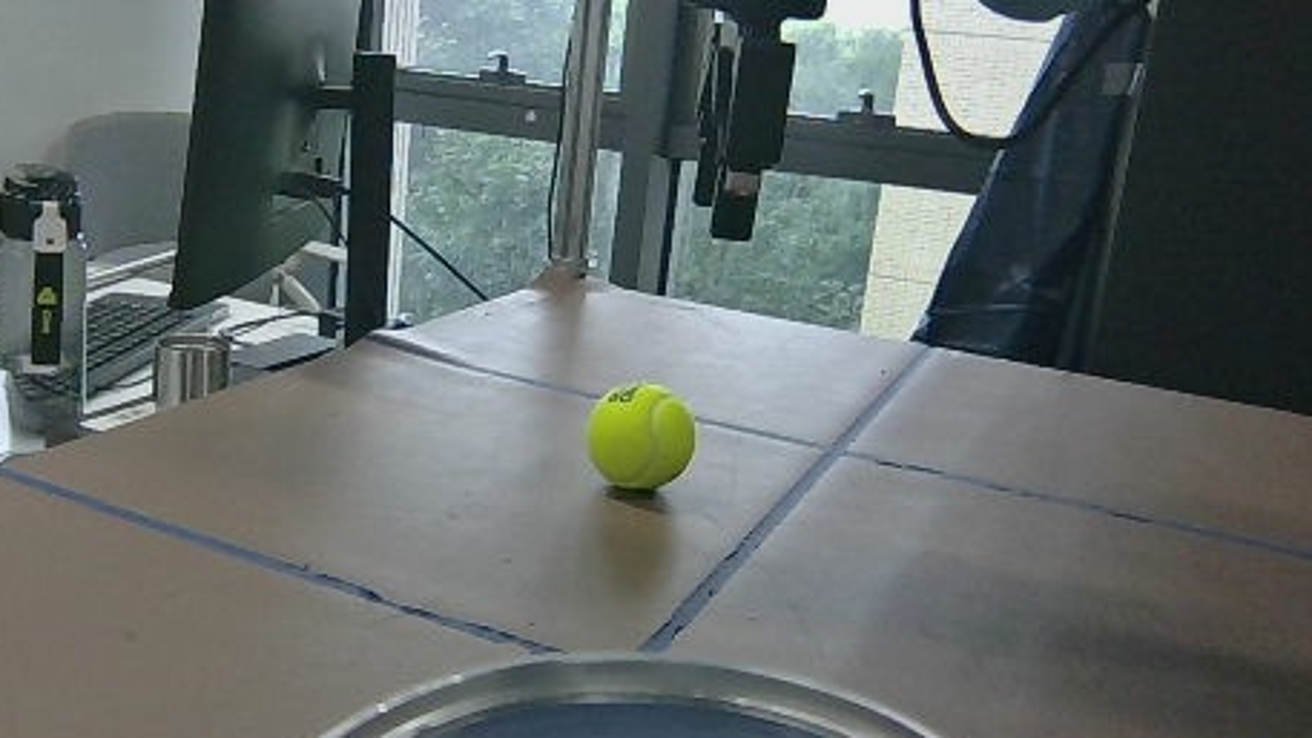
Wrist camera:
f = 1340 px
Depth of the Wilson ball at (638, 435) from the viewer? Approximately 79.7 cm.
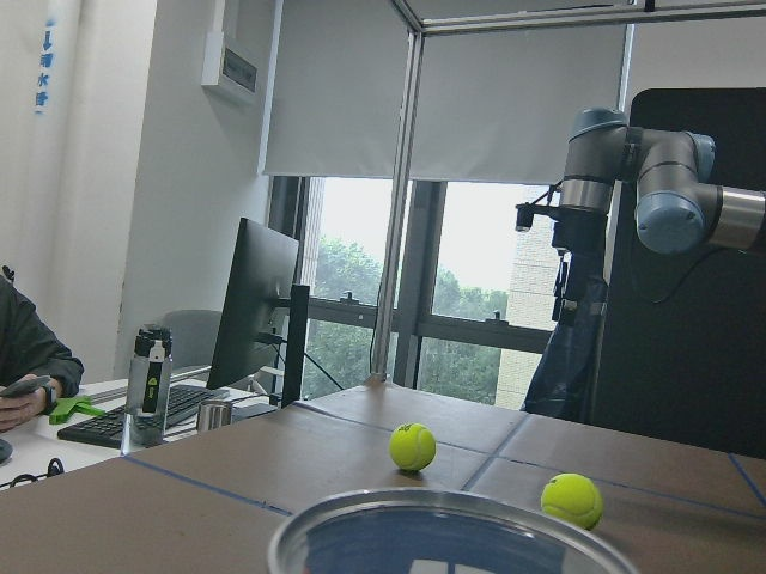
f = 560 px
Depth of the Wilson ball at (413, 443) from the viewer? Approximately 76.4 cm.
